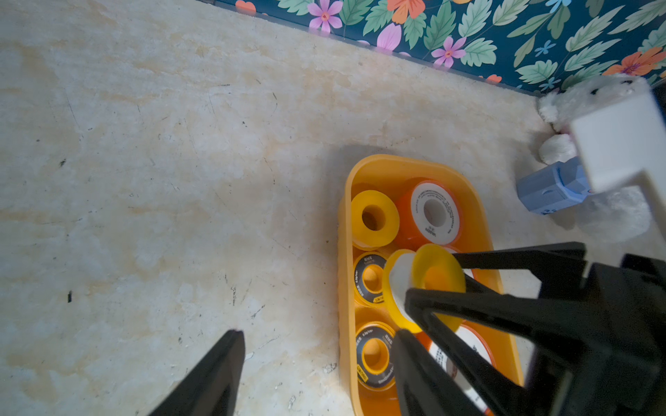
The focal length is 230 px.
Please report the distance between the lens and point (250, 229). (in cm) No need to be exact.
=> 26 centimetres
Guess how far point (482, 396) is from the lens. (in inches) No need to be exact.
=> 4 inches
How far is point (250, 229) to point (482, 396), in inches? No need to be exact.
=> 9 inches
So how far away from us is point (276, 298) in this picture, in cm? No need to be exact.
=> 24 centimetres
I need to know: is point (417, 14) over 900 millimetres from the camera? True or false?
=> false
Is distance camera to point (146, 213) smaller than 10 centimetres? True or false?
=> false
